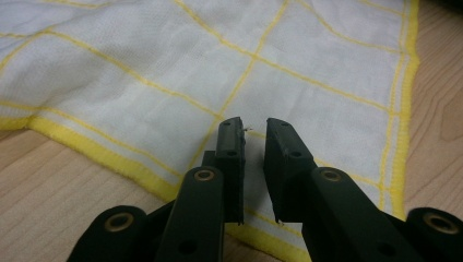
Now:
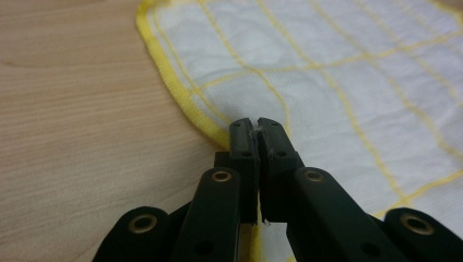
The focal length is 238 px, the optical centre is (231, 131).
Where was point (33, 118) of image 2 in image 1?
out of view
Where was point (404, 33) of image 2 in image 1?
out of view
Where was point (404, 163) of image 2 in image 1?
[242, 67]
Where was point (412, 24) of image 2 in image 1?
out of view
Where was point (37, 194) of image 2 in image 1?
out of view
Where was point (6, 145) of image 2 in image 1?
out of view
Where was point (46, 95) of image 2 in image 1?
out of view
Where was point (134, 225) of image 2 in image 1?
on the gripper
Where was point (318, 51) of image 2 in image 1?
out of view
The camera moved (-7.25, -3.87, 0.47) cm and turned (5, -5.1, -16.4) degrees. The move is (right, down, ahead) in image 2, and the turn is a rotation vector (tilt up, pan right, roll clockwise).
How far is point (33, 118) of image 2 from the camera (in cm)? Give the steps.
In image 1: out of view, so can't triangulate
Depth ~ 11.6 cm
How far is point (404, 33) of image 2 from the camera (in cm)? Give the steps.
In image 1: out of view, so can't triangulate
Depth ~ 20.4 cm
